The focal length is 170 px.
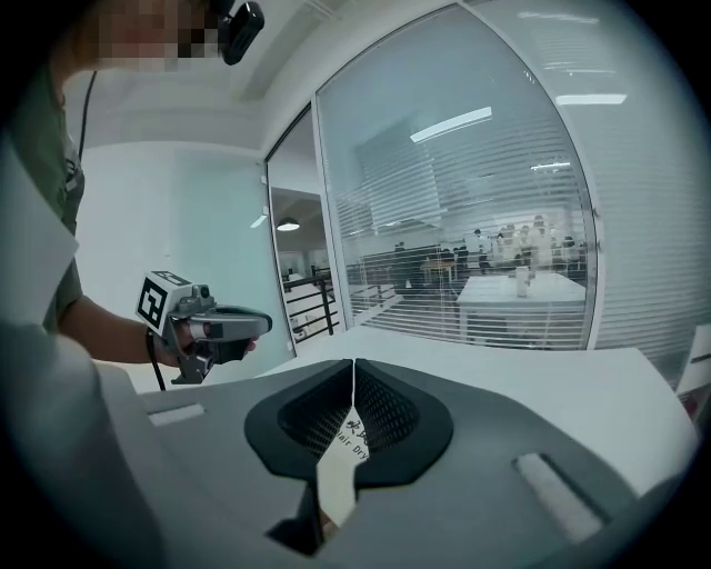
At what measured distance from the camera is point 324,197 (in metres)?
0.884

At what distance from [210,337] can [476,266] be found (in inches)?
27.41

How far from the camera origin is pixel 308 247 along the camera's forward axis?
2989 millimetres

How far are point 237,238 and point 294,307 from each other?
151.0cm

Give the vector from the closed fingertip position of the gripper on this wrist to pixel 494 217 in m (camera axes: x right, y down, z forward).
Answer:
(0.454, -0.260, 0.325)

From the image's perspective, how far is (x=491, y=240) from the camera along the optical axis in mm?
455

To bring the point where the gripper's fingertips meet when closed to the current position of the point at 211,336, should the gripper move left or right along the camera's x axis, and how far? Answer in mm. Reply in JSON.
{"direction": "left", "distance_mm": 179}

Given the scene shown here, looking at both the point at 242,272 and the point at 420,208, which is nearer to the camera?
the point at 420,208

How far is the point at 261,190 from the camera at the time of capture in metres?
1.418

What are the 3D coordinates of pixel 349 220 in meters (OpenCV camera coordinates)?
(-0.037, -0.319, 0.849)

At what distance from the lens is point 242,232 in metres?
1.347

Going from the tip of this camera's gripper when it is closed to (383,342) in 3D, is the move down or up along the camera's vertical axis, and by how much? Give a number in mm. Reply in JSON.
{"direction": "down", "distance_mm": 216}

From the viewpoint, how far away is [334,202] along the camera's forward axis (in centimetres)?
88.3

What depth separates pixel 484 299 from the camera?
1.629ft

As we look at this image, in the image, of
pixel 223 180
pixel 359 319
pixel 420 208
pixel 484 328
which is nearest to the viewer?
pixel 484 328

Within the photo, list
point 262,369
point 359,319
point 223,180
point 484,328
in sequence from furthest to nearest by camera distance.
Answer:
point 262,369 > point 223,180 > point 359,319 > point 484,328

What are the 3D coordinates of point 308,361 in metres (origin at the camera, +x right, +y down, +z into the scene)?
(-0.199, 0.332, 0.641)

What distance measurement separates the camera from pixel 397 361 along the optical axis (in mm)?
557

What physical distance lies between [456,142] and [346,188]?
55.6 centimetres

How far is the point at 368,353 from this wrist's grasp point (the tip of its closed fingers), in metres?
0.580

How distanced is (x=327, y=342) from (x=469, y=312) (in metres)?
0.625

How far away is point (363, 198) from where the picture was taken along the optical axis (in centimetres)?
76.4

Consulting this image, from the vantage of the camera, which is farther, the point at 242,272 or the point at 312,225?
the point at 312,225

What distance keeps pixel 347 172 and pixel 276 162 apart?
1.535m

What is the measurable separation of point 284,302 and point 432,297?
142.8 cm

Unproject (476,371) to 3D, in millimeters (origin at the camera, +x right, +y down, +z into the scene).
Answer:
(363, 274, 410)

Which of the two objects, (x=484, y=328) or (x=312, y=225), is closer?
(x=484, y=328)
